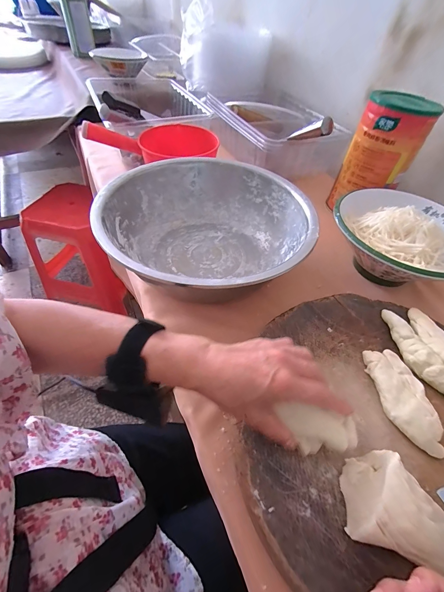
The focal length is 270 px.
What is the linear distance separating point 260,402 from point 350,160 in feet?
1.774

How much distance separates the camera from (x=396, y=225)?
435 mm

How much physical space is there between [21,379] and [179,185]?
44.9 centimetres

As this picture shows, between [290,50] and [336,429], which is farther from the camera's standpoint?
[290,50]

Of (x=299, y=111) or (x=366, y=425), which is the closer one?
(x=366, y=425)

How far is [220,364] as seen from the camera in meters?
0.243

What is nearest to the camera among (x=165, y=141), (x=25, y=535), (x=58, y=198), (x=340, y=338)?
(x=25, y=535)

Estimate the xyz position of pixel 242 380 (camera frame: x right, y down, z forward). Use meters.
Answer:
(0.017, 0.073, 0.236)

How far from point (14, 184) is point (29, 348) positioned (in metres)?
2.097

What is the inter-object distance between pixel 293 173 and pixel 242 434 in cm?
68.4

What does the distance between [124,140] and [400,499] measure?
71.3cm

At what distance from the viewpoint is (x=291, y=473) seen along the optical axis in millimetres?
259

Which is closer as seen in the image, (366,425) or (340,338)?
(366,425)

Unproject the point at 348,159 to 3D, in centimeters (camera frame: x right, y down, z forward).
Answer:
(26.1, -28.2, 56.4)

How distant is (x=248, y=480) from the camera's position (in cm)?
25.4

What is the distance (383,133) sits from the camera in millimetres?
501

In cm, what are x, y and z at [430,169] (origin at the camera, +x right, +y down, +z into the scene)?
(44.9, -27.3, 58.7)

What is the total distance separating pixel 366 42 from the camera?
3.507 feet

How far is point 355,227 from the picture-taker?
18.39 inches

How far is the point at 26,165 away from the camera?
2.047m

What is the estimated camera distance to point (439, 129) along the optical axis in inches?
21.50

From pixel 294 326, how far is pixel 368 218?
0.249m

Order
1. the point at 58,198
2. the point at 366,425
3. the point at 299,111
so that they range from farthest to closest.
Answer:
the point at 58,198 > the point at 299,111 > the point at 366,425
